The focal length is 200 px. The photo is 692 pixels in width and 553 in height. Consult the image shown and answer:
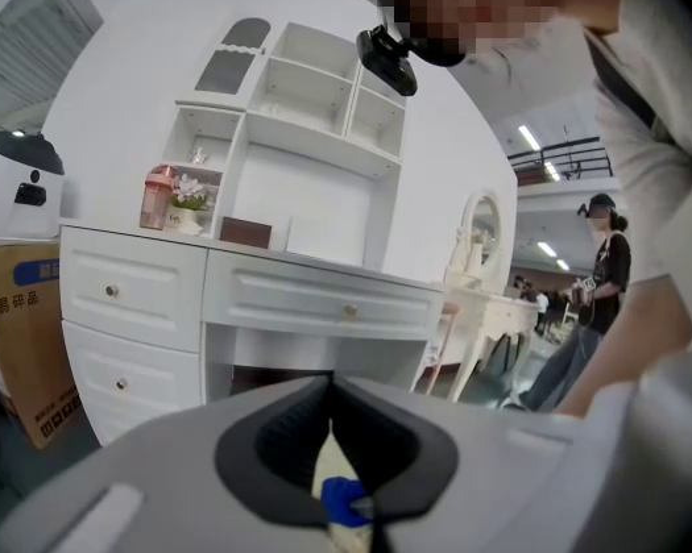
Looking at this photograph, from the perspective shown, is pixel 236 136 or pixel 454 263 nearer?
pixel 236 136

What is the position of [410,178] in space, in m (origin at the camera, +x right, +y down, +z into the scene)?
(0.410, -0.609, 1.144)

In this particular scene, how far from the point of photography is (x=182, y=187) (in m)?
0.506

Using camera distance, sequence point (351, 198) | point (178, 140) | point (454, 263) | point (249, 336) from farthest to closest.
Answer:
point (454, 263), point (351, 198), point (249, 336), point (178, 140)

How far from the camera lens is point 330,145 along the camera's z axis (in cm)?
78.1

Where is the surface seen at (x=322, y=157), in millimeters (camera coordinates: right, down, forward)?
(-109, -600, 897)

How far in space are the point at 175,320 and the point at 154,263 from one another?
4.67 inches

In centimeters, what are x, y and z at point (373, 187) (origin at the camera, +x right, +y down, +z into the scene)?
(16.1, -49.7, 105.4)

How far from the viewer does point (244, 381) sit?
0.918m

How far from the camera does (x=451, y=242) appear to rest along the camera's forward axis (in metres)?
1.370

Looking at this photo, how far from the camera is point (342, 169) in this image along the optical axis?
98.9 centimetres

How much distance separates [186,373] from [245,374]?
27.93 inches

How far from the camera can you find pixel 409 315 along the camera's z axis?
505 millimetres

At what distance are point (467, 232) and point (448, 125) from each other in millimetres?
844

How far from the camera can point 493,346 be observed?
1.862 m

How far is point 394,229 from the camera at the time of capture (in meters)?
0.883

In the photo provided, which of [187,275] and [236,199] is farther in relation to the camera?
[236,199]

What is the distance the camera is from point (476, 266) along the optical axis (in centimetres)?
134.3

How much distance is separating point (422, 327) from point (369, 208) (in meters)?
0.746

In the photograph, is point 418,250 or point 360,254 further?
point 418,250

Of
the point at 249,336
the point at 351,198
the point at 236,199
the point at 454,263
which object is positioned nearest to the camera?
the point at 236,199

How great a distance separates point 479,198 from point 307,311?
1669mm

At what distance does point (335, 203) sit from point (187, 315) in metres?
0.864
